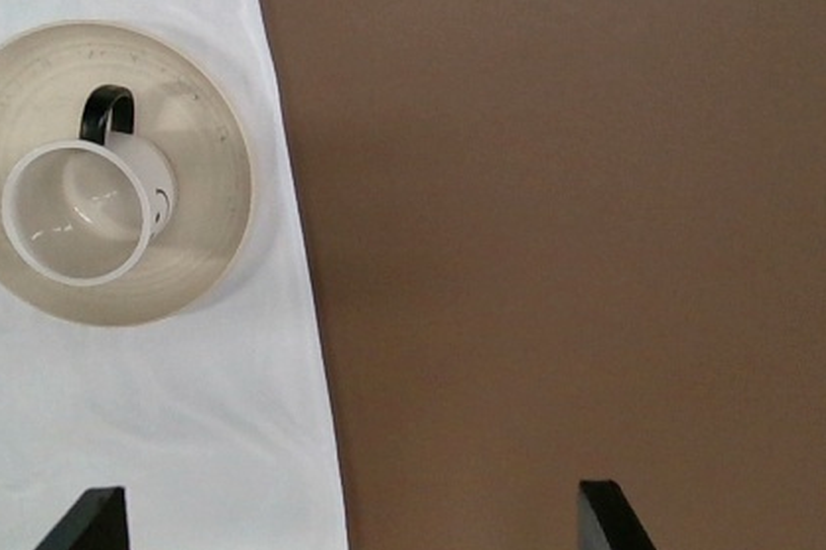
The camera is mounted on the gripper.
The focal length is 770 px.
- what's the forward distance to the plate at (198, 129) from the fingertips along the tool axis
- 41.6 cm in the pointing direction.
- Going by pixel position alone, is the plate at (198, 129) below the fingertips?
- No.
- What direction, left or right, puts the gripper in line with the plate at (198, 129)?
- Easy: left.
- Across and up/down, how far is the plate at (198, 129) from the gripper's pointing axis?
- Go 13.9 cm left and 8.0 cm up.
